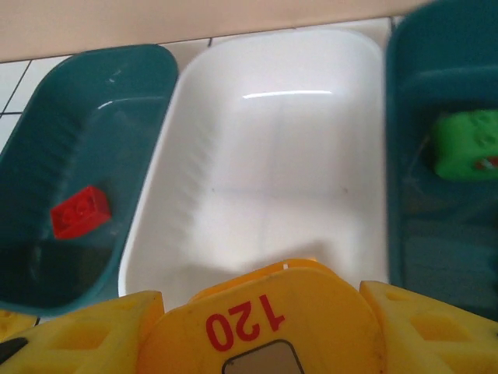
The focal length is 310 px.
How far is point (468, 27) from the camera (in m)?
0.222
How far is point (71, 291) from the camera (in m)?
0.275
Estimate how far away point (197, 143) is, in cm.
27.6
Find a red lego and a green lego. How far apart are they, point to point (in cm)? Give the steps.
Red lego: pixel (85, 210), depth ≈ 28.3 cm
Green lego: pixel (464, 136), depth ≈ 19.8 cm
Offset across the image ≈ 29.6 cm
Depth offset = 28.3 − 19.8 = 8.5 cm
Total distance = √(offset across the image² + depth offset²) = √(29.6² + 8.5²) = 30.8 cm
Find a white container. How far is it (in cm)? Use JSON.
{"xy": [265, 175], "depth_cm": 27.3}
